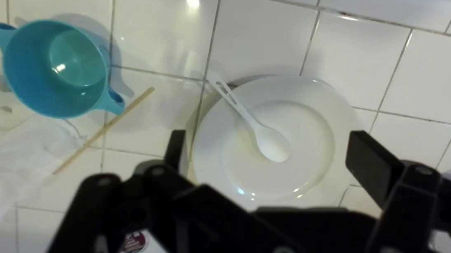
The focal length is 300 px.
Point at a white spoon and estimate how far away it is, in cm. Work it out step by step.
Pixel: (272, 142)
Opposite edges: (207, 79), (286, 158)
Apparent size = √((286 - 207)² + (158 - 79)²) = 112 px
Actual size ≈ 14.6 cm
Distance = focal length × actual size / apparent size = 300 × 14.6 / 112 = 39.1 cm
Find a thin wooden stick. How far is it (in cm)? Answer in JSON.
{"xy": [149, 90], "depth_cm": 36.4}
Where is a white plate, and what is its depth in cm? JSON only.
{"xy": [296, 104], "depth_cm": 36.4}
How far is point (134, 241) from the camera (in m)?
0.388
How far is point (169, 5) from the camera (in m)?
0.328
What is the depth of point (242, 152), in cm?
38.9
